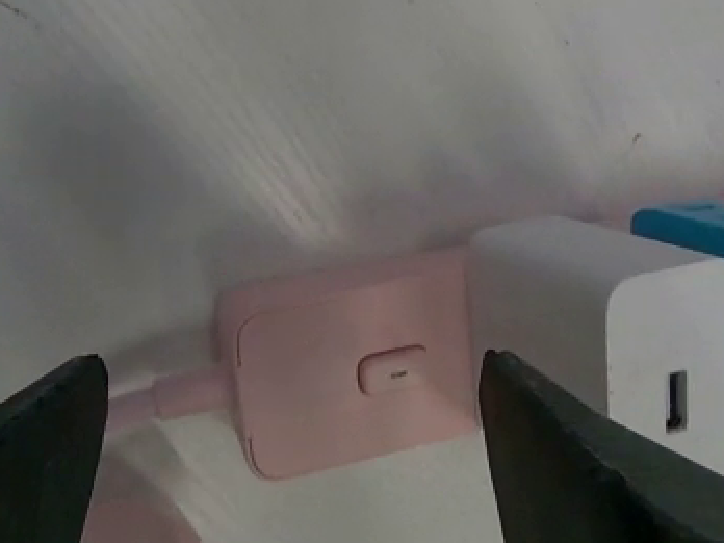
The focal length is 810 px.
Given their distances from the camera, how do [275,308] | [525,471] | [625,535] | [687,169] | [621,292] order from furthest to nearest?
1. [687,169]
2. [275,308]
3. [621,292]
4. [525,471]
5. [625,535]

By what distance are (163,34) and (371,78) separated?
0.175 feet

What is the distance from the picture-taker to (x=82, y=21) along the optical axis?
0.181 meters

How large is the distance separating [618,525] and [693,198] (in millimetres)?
190

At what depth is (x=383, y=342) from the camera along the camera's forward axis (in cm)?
19.4

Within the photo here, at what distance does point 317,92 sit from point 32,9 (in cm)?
6.9

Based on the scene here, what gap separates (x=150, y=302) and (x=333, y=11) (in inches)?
3.38

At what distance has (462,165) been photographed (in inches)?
8.71

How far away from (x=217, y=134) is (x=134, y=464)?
0.087m

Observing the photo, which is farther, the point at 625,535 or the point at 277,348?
the point at 277,348

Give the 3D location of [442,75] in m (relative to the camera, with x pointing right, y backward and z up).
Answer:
(0.021, -0.214, 0.052)

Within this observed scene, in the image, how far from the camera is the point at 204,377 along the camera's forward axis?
0.205 metres

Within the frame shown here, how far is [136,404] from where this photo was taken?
203 millimetres

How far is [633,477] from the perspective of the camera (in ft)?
0.298

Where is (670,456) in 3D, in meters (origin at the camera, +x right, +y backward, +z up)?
(0.036, -0.098, -0.022)

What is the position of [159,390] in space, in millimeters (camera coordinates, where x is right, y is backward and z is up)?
(-51, -203, -29)

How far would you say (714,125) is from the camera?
0.248 meters

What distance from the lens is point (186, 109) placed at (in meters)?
0.193

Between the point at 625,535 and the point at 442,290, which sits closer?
the point at 625,535

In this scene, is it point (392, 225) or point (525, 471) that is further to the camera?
point (392, 225)

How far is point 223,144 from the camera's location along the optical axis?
19.8 centimetres

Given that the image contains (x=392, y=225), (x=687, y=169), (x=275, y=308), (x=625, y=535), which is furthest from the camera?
(x=687, y=169)

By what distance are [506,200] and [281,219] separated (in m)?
0.065
